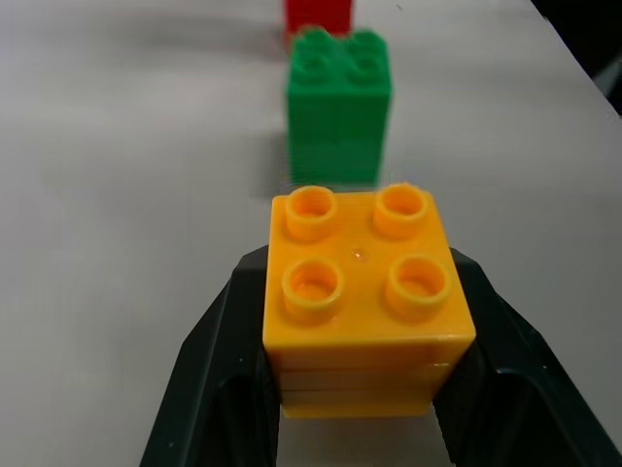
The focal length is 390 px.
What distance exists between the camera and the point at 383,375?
67 millimetres

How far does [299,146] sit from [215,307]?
0.07 metres

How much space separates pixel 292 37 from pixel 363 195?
0.414 feet

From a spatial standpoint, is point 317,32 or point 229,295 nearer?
point 229,295

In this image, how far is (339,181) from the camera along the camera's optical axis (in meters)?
0.13

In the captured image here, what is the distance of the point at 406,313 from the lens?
6.1 cm

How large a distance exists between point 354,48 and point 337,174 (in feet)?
0.13

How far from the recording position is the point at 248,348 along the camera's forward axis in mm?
59

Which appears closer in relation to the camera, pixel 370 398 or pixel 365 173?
pixel 370 398

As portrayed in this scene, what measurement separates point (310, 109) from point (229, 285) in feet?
0.20

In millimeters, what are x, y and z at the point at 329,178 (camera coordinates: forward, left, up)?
(131, -6, 19)

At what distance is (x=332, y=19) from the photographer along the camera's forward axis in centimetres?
16.8

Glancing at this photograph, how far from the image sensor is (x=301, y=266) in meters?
0.06

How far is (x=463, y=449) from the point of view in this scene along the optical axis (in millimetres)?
63

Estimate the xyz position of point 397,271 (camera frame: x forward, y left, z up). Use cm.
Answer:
(6.4, -1.4, -0.7)

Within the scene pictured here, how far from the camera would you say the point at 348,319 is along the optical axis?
6.2 cm

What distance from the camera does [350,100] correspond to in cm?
10.9

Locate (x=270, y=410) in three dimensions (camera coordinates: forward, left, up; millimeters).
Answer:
(64, 7, -30)

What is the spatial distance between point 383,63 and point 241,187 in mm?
59
